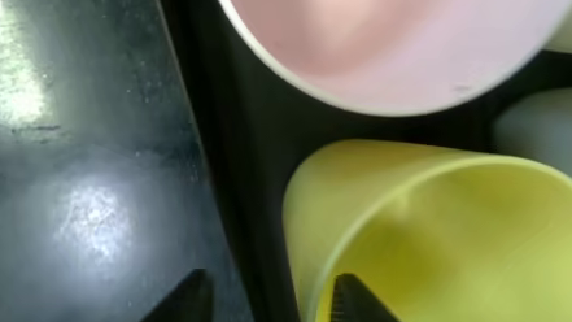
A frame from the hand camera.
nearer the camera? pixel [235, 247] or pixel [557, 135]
pixel [557, 135]
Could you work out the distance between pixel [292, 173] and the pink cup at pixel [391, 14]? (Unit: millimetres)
69
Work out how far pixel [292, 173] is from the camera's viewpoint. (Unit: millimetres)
171
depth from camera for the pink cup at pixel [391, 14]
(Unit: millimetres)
153
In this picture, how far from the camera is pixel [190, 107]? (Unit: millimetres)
163
